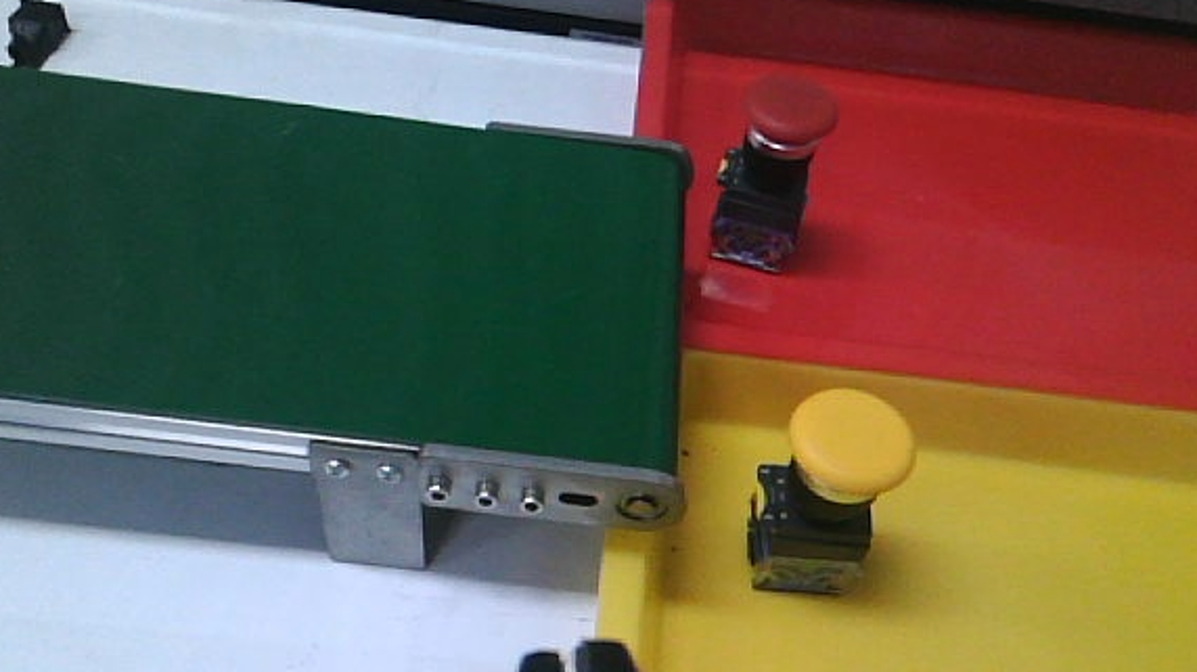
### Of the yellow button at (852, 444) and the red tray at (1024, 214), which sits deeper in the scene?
The red tray, it's more distant.

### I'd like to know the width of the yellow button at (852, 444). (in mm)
Around 36 mm across.

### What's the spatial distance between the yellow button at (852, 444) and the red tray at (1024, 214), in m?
It's about 0.250 m.

